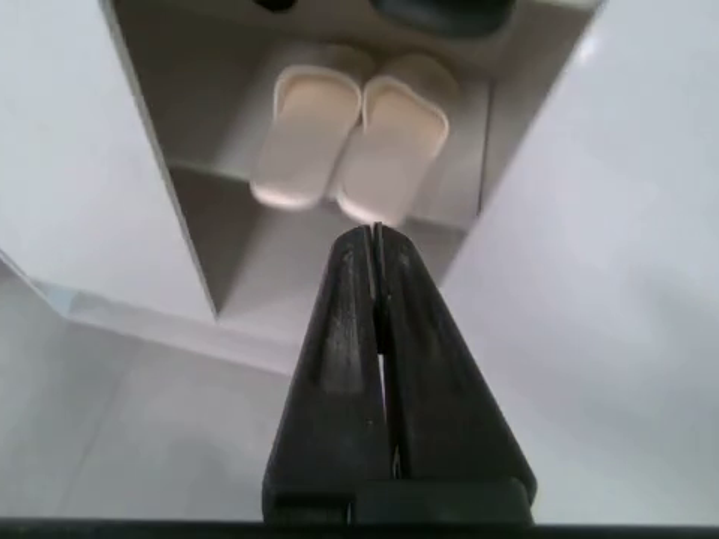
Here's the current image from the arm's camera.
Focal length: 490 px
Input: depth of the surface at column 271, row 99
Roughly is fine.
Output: The estimated depth of the surface at column 271, row 99 from the camera is 0.51 meters.
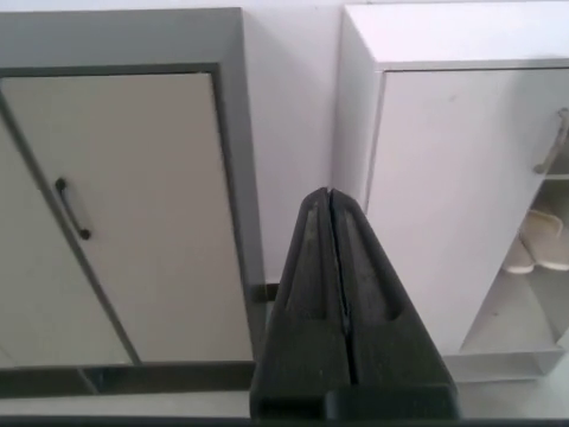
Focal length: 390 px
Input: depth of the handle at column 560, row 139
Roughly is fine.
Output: The estimated depth of the handle at column 560, row 139 from the camera is 0.43 meters.
